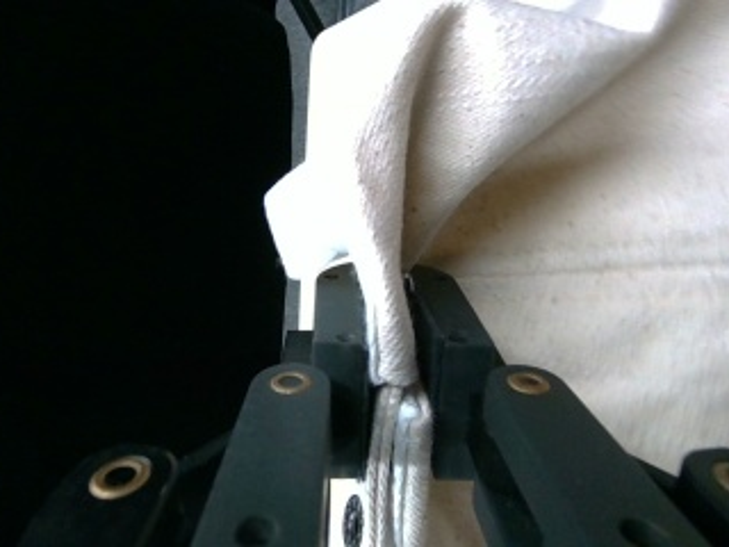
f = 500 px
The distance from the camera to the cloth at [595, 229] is 6 inches.
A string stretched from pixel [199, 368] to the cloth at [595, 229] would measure 27 inches.
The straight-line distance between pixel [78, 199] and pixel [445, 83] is 24 inches.
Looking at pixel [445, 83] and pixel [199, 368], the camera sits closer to pixel [445, 83].
